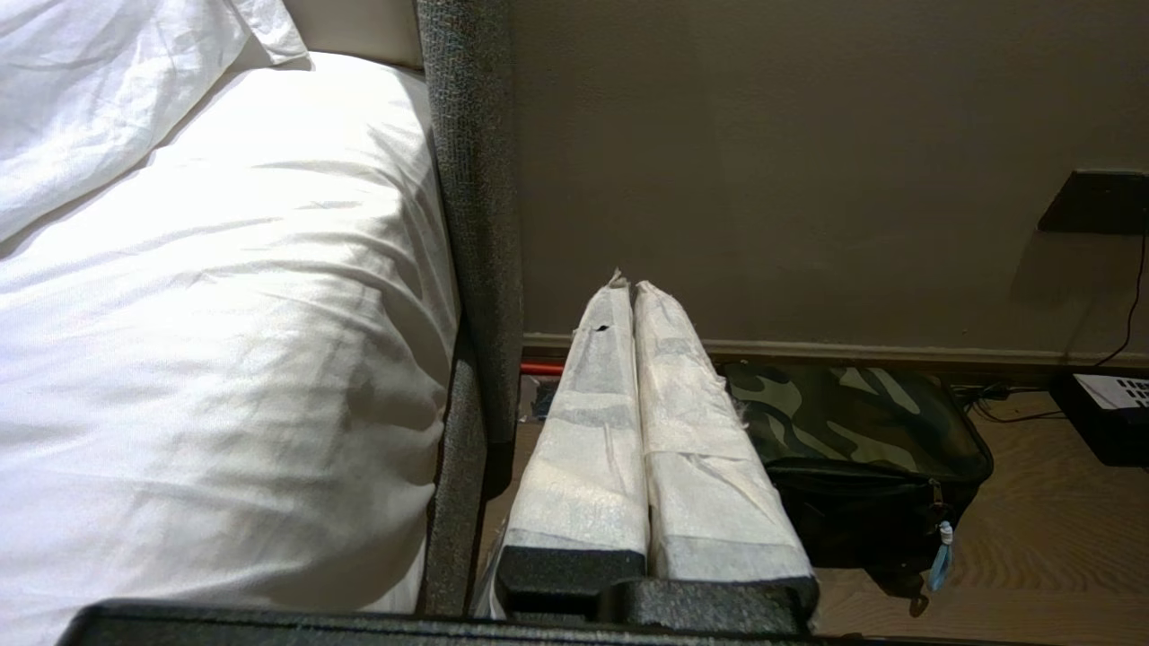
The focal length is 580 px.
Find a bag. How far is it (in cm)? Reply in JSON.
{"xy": [875, 456], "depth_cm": 69.9}
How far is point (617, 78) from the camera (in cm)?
70.0
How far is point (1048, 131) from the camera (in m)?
0.72
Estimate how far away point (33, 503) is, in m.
0.20
